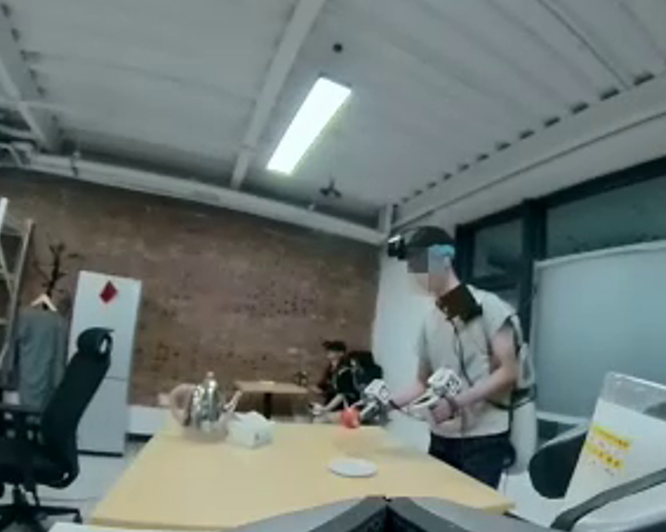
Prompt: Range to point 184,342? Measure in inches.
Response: approximately 133.8 inches

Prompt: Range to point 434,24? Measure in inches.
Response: approximately 68.5 inches

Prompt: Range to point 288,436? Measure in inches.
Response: approximately 51.9 inches

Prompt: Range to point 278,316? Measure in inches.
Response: approximately 150.4 inches

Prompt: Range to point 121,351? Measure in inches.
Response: approximately 105.8 inches

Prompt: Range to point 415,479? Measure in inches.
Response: approximately 36.0 inches

